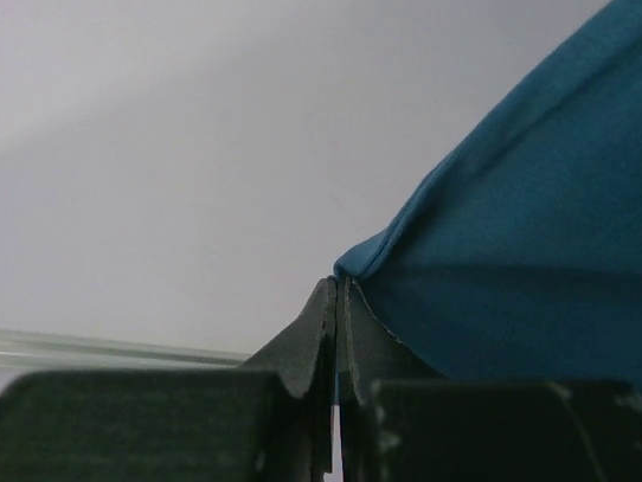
As for pixel (x=460, y=42) and pixel (x=33, y=282), the farther away is pixel (x=33, y=282).
As for pixel (x=156, y=84) and pixel (x=386, y=405), the farther away is pixel (x=156, y=84).
The camera is separated from pixel (x=333, y=109) by 40 cm.
